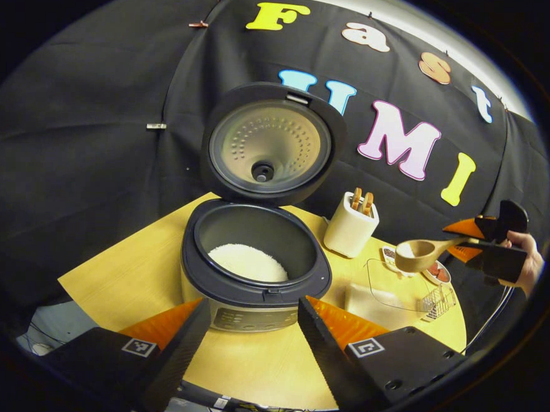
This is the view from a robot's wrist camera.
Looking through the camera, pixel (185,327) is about 88 millimetres away.
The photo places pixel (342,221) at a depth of 553 millimetres.
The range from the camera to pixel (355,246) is 558 millimetres.
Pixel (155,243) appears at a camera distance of 397 millimetres.
